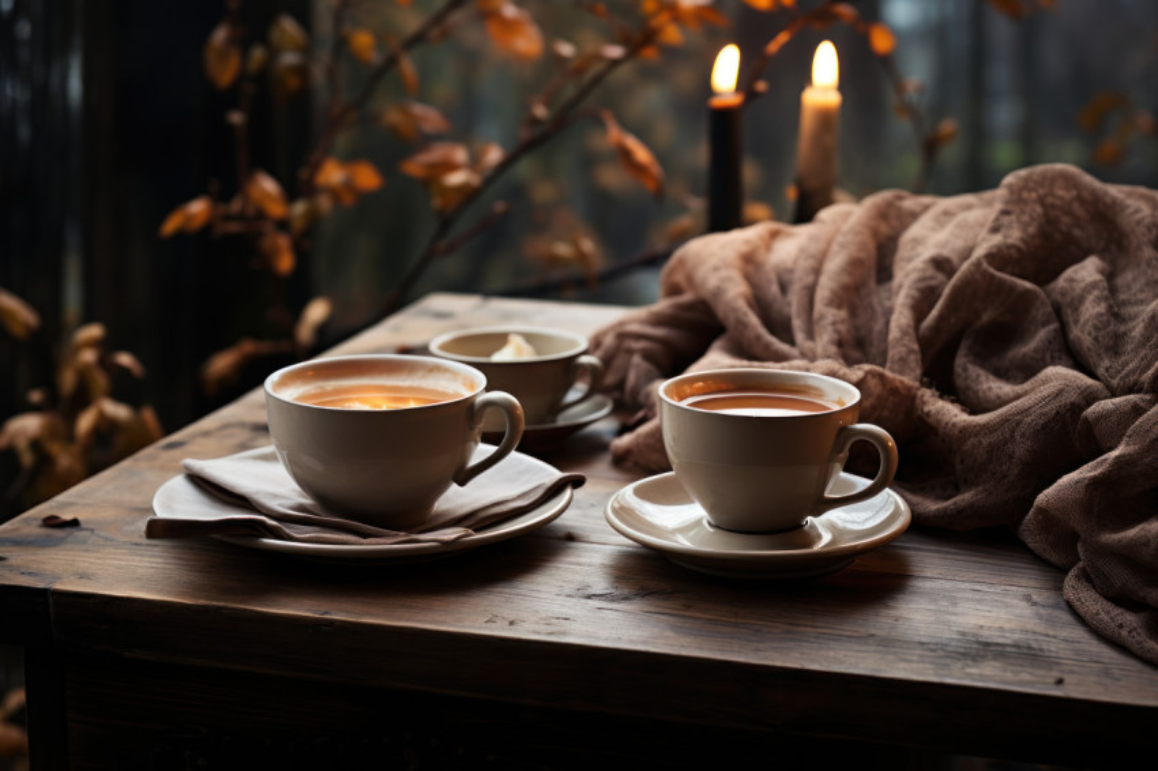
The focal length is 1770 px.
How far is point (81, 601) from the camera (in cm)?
76.4
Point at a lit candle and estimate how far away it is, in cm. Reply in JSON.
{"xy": [725, 142], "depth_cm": 112.6}
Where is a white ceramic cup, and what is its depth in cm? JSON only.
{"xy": [383, 439], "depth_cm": 77.2}
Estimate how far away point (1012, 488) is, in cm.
82.4
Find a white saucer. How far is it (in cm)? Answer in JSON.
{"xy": [341, 552], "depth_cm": 76.6}
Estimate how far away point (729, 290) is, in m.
0.991
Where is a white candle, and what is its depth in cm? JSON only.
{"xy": [818, 134], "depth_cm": 113.6}
